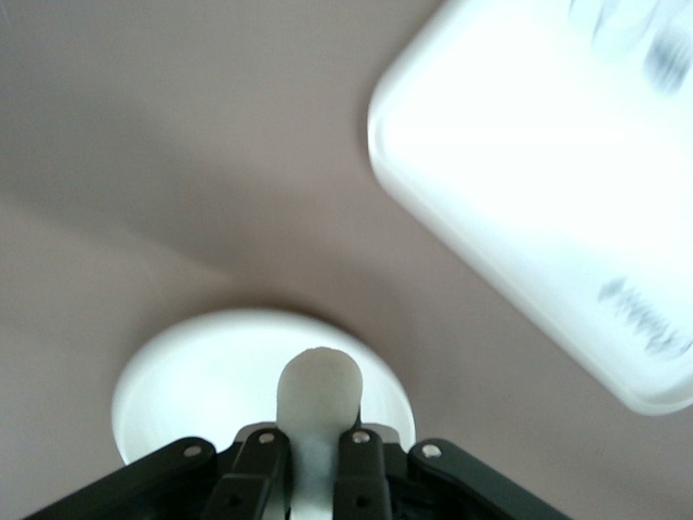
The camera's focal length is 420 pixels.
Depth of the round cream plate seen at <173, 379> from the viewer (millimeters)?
~273 mm
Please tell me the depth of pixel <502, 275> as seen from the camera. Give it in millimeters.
~253 mm
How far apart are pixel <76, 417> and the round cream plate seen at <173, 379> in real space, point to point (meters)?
~0.088 m
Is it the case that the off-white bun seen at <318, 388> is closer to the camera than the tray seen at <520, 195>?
Yes
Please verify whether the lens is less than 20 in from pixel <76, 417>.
Yes
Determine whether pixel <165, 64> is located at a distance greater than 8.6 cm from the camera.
Yes
